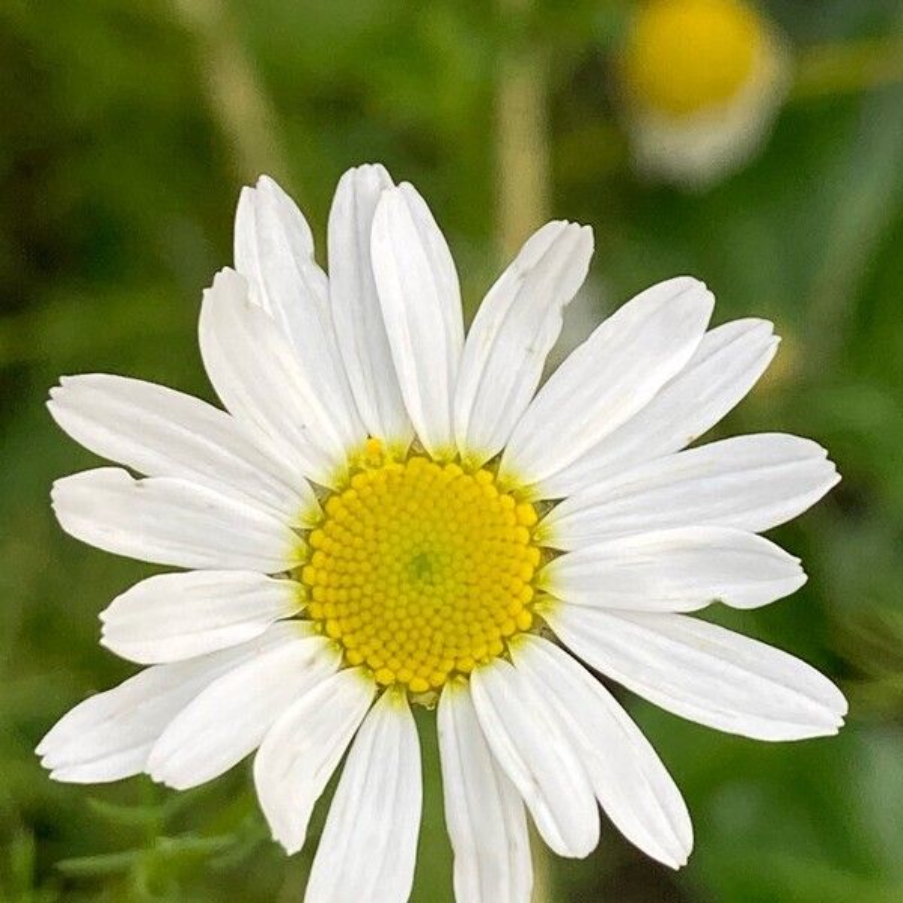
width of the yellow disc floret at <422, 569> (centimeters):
1.1
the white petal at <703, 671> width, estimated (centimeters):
0.4
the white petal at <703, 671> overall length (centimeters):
1.5
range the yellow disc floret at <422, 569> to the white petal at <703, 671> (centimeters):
1.4
